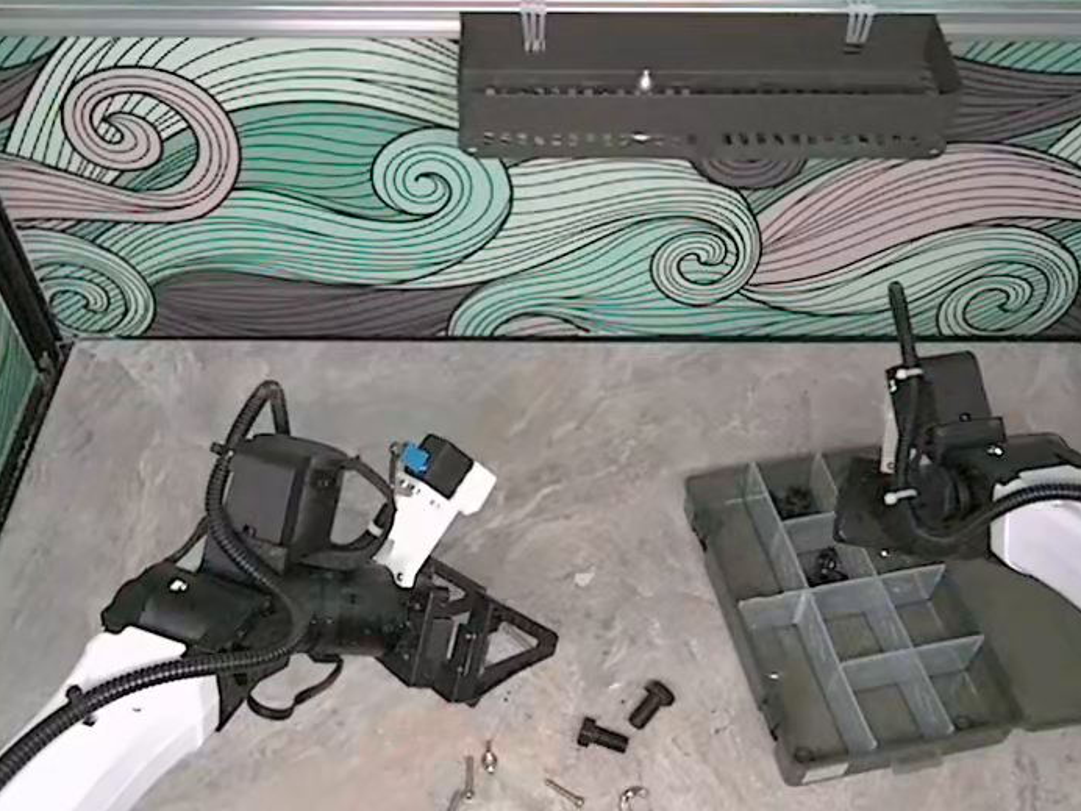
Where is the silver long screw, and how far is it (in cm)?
(470, 763), 93.2 cm
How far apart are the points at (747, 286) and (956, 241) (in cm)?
22.1
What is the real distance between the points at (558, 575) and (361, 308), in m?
0.389
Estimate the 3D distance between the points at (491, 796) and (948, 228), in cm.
73.2
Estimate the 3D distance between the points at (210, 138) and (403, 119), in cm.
18.8
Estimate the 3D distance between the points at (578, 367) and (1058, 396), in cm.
50.7
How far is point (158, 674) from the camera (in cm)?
52.9
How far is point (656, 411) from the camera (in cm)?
118.2
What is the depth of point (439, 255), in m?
1.179
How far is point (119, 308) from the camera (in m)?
1.250
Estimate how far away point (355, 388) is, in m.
1.204
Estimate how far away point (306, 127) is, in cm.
107.4
